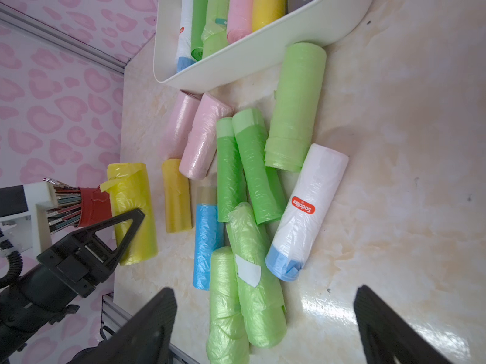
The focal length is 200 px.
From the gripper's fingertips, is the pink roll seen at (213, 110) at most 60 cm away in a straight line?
yes
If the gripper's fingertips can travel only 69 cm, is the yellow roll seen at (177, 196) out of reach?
no
